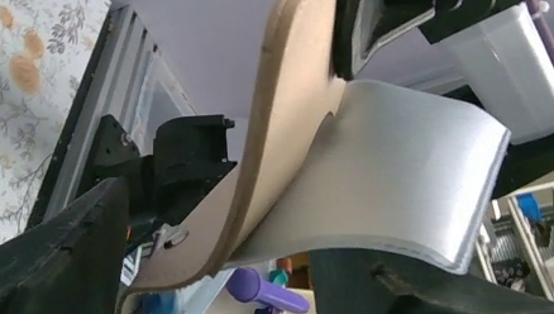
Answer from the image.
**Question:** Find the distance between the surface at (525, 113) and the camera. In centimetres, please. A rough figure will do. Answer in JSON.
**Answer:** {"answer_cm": 44}

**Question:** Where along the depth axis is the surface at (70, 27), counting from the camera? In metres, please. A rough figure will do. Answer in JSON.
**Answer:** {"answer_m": 0.58}

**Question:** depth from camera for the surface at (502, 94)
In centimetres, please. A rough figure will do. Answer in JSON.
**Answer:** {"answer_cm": 42}

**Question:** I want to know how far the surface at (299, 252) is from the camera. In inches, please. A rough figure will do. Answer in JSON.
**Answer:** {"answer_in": 4}

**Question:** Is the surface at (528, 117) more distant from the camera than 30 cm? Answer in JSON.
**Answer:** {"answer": true}

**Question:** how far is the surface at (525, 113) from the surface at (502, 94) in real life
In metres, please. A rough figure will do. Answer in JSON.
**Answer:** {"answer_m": 0.03}

